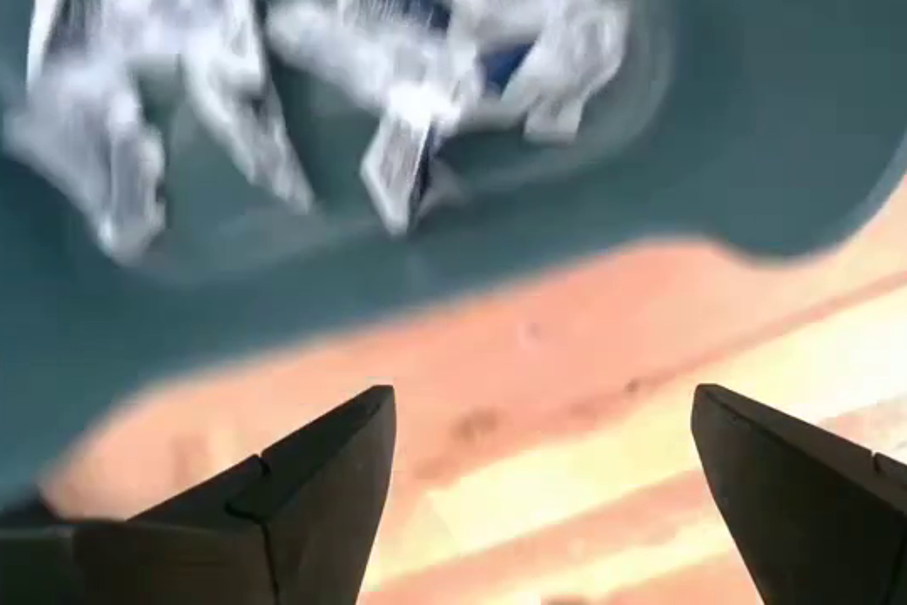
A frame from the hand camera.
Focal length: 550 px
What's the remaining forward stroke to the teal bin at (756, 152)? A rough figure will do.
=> about 7 centimetres
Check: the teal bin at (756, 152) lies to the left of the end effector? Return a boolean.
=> false
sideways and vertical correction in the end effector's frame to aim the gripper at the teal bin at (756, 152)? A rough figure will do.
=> 7 centimetres to the right, 4 centimetres up
